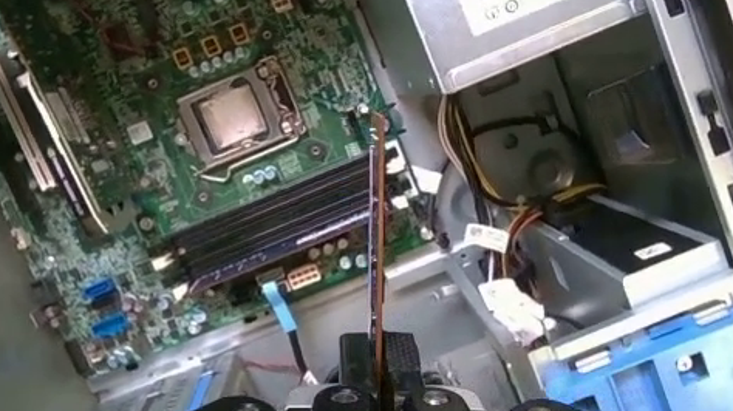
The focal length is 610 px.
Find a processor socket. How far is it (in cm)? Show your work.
Location: (242, 116)
Endpoints: (191, 145), (292, 97)
Span in pixels = √((292 - 191)² + (145 - 97)²) = 112 px
Physical span ≈ 6.7 cm
Distance = focal length · physical span / span in pixels = 610 · 6.7 / 112 = 36.5 cm
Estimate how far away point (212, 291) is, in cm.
37.2
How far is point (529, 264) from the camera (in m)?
0.368
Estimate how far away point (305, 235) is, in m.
0.364
